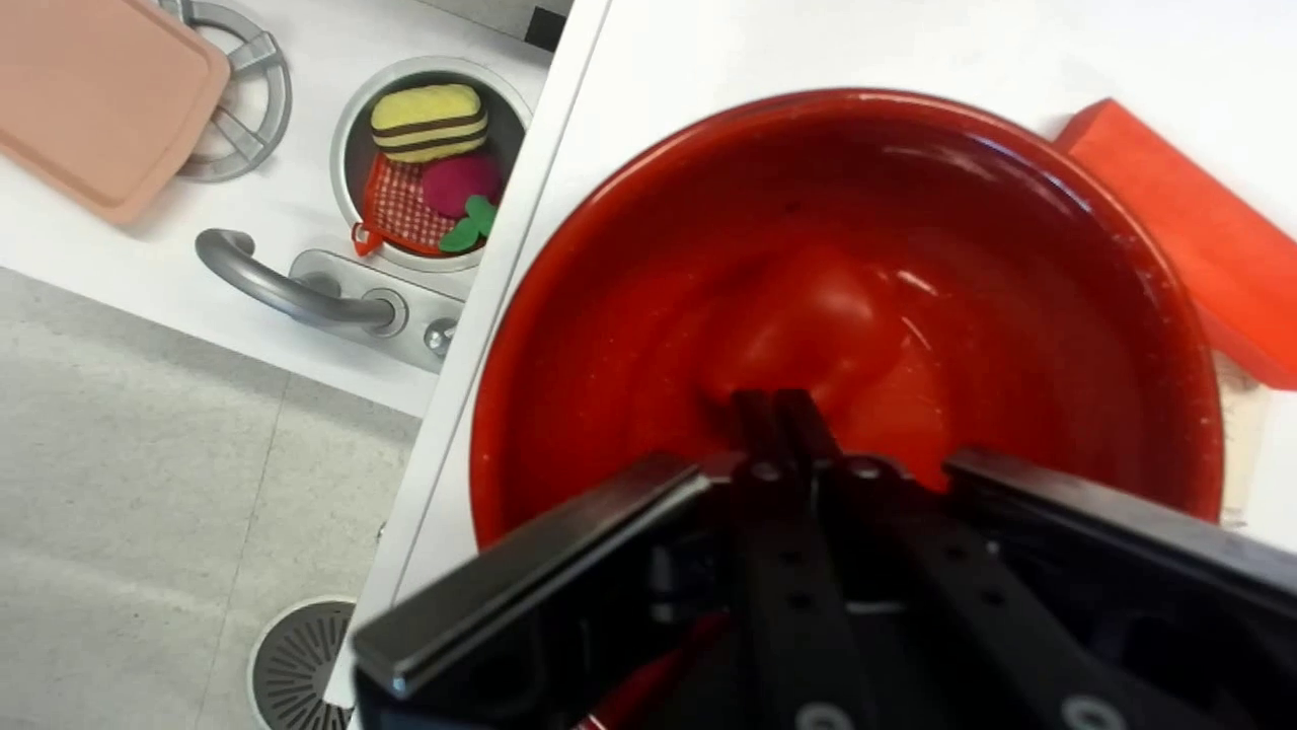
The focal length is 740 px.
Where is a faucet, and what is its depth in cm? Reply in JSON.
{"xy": [295, 295], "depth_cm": 44.1}
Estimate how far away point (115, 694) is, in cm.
108.3
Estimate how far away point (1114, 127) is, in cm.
19.4
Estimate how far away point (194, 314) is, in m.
0.592
